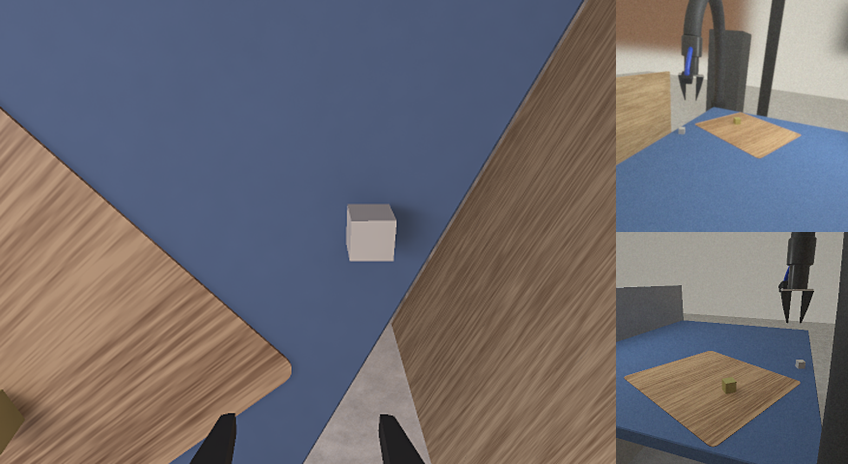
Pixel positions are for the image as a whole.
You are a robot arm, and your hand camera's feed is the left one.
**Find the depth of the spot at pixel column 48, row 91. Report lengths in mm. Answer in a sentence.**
The spot at pixel column 48, row 91 appears at a camera distance of 217 millimetres.

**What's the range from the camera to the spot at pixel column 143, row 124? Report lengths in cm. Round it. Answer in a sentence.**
Looking through the camera, the spot at pixel column 143, row 124 is about 22 centimetres away.

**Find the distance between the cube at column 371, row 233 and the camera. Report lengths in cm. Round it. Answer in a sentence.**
The z-distance from the camera to the cube at column 371, row 233 is 22 centimetres.

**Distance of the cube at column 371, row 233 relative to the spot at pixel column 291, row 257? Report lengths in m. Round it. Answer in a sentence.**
The real-world distance between the spot at pixel column 291, row 257 and the cube at column 371, row 233 is approximately 0.05 metres.

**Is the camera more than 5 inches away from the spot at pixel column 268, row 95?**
Yes

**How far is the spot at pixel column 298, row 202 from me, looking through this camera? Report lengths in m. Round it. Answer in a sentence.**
In this image, the depth of the spot at pixel column 298, row 202 is roughly 0.24 metres.

